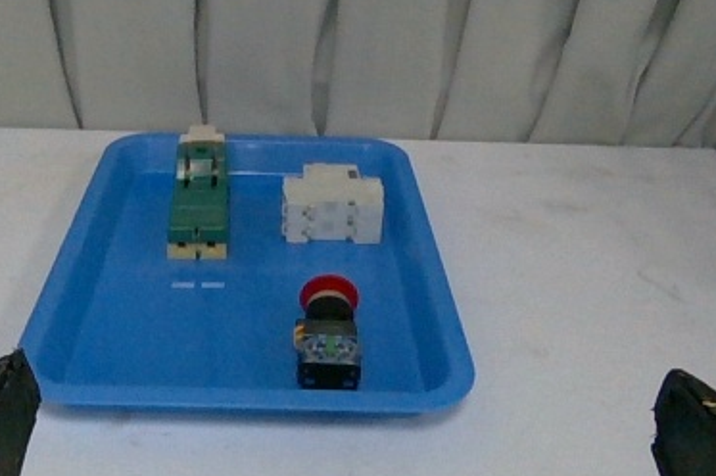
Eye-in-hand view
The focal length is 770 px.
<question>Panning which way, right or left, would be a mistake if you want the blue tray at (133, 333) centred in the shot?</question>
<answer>right</answer>
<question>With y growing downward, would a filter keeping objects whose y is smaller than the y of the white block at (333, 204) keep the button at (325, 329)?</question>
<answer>no</answer>
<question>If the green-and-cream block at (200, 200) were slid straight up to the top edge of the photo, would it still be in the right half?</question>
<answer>no</answer>
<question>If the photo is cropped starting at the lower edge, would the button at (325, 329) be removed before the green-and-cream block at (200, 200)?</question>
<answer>yes</answer>
